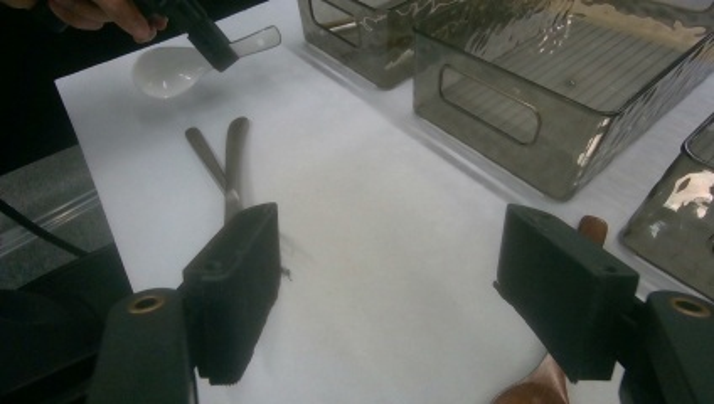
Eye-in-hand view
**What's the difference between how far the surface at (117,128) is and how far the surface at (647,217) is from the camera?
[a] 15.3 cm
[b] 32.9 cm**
[a] 15.3 cm

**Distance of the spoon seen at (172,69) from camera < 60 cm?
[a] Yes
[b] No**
[a] Yes

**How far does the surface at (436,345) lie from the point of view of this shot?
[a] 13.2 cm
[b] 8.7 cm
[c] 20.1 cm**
[c] 20.1 cm

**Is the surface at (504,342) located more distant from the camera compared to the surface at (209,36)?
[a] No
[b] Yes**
[a] No

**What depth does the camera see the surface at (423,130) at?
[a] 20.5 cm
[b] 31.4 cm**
[b] 31.4 cm

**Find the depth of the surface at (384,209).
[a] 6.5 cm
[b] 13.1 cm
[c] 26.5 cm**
[c] 26.5 cm

